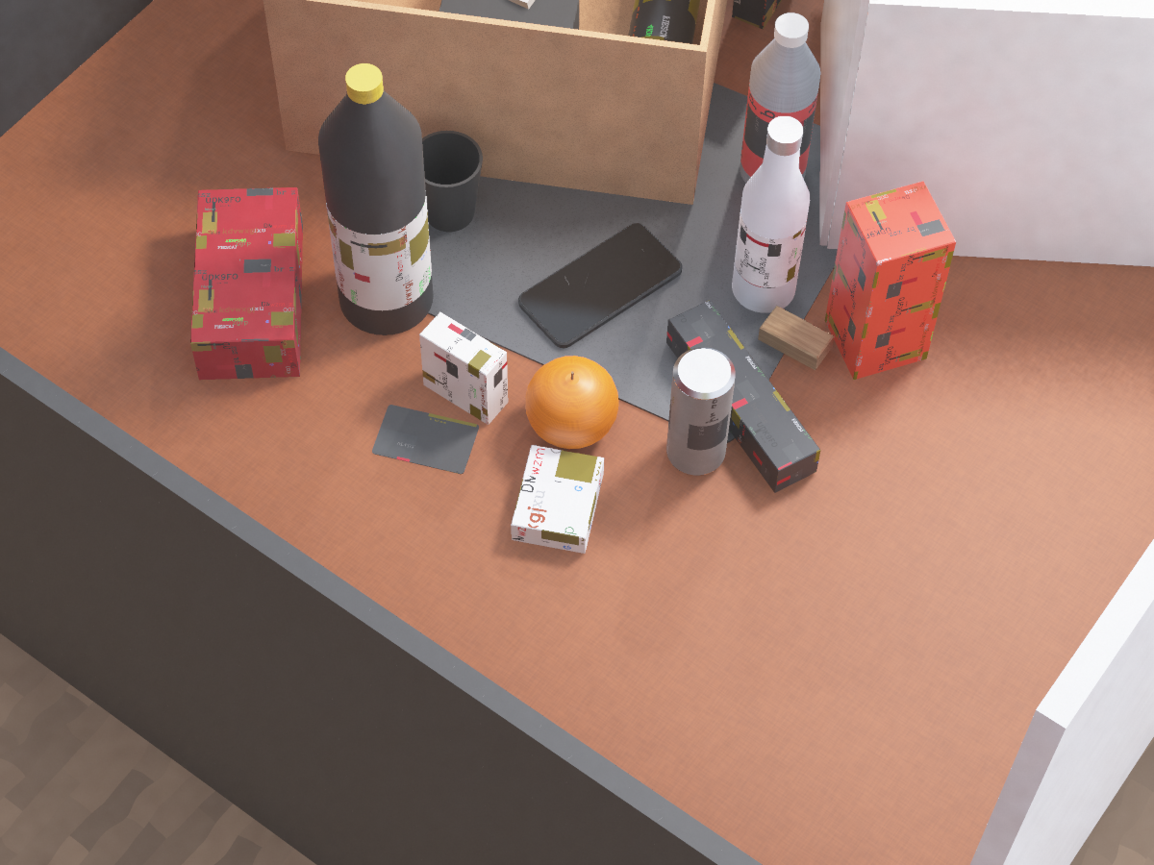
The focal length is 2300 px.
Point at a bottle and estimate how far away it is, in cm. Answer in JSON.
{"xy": [377, 207], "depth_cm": 196.2}
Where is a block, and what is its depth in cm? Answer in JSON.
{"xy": [795, 337], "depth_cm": 210.4}
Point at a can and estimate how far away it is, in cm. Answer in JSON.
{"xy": [700, 410], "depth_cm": 195.4}
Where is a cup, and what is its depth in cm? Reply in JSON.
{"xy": [451, 179], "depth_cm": 219.5}
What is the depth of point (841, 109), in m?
2.025
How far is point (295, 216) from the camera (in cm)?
212.5
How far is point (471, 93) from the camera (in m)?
2.123
